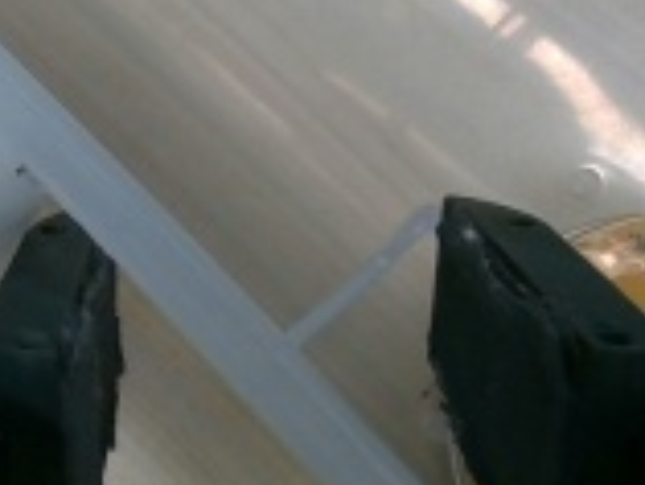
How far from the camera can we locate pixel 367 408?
166 millimetres

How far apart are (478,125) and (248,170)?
0.045 m

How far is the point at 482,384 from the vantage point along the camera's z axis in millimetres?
93

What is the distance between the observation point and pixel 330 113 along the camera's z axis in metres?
0.175

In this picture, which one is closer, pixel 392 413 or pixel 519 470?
pixel 519 470

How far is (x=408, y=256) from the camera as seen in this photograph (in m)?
0.172

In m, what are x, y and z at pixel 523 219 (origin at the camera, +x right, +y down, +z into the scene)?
(0.021, -0.003, 0.101)

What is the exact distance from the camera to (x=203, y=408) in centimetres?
16.3

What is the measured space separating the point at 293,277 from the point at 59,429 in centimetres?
10.0

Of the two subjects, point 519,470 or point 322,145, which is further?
point 322,145

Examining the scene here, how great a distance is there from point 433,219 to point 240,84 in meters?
0.045

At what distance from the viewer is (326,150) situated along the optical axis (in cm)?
17.3

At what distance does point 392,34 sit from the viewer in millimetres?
179

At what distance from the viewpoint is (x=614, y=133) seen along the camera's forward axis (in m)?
0.180

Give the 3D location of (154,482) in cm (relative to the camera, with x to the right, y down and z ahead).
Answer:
(-3.1, 4.4, 16.0)

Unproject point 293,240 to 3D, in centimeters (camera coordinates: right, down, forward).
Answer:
(-0.6, 0.0, 17.0)

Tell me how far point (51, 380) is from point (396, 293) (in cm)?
10.7

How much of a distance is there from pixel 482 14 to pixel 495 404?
0.110m

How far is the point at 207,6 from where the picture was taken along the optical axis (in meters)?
0.175

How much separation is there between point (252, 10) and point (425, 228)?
0.179ft
